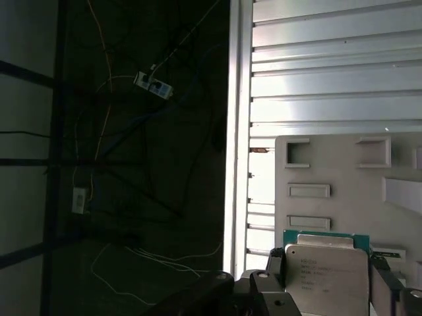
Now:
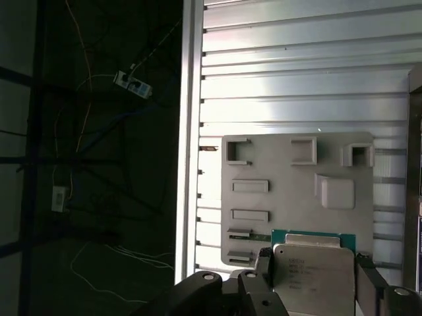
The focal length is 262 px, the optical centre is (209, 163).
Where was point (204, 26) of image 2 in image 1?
[254, 20]
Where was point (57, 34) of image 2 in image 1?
[77, 36]
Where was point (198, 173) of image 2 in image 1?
[248, 176]
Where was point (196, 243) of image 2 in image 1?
[246, 251]
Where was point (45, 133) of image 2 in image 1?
[66, 135]
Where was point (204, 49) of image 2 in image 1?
[253, 44]
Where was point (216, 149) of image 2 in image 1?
[267, 150]
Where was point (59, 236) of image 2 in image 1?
[80, 237]
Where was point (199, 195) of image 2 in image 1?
[249, 199]
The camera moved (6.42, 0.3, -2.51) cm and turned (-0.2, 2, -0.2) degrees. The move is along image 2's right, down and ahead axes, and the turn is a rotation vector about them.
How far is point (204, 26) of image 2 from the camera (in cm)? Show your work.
Match in image 1: (254, 20)
Lens distortion: small
With the camera's turn undone = (254, 20) rotated by (0.2, -2, 0.2) degrees = (245, 20)
Parallax in x = 245 - 204 = 41 px
Pixels from centre = 245 - 209 = 36 px
Depth = (focal length × move right - pixels from centre × move ahead) / parallax = (262 × 6.42 - 36 × (-2.51)) / 41 = (1682.04 - (-90.36)) / 41 = 1772.4 / 41 = 43.2 cm
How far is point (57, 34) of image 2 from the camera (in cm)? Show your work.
Match in image 1: (77, 36)
Lens distortion: small
With the camera's turn undone = (77, 36) rotated by (0.2, -2, 0.2) degrees = (66, 32)
Parallax in x = 66 - 57 = 9 px, too small to triangulate
Estimated depth ≈ 143.8 cm
